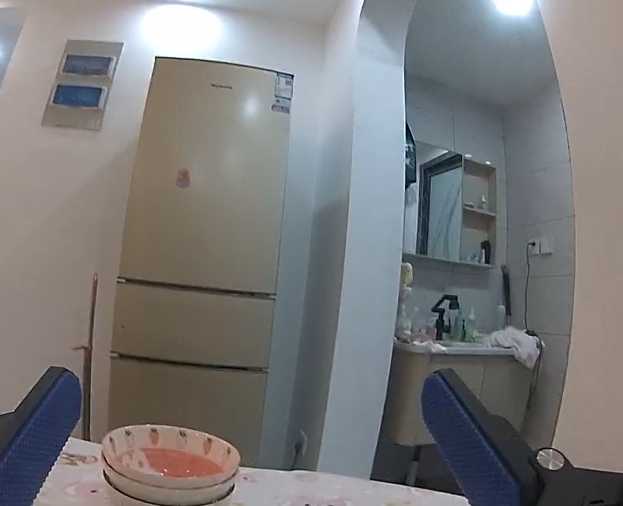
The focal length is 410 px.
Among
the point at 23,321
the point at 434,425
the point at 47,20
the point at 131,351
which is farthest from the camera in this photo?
the point at 47,20

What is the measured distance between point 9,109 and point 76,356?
127.1 centimetres

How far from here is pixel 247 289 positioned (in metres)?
1.306

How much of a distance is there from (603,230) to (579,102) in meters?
0.216

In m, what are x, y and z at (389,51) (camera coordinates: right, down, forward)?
(0.373, -0.889, 1.647)

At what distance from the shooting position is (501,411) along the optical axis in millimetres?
1670

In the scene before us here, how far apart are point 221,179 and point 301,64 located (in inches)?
41.39

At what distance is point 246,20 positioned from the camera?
1.938m

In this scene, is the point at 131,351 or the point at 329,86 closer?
the point at 131,351

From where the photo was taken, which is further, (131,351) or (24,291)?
(24,291)

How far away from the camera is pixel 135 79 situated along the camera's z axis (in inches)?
68.39

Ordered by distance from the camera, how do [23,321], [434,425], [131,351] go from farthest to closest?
[23,321] > [131,351] > [434,425]

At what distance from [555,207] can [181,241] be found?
1881 mm

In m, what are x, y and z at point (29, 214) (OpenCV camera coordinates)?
(-1.268, -0.178, 1.531)

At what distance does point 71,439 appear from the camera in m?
0.442

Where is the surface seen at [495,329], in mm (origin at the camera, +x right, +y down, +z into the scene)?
(1054, 426, 2130)

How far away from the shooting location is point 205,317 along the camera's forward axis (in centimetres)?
125.8

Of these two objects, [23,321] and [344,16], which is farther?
[344,16]

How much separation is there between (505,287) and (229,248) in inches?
67.14

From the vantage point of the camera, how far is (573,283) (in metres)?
1.757

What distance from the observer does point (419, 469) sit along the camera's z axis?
76.85 inches

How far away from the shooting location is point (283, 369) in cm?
183.2

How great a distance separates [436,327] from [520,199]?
36.84 inches
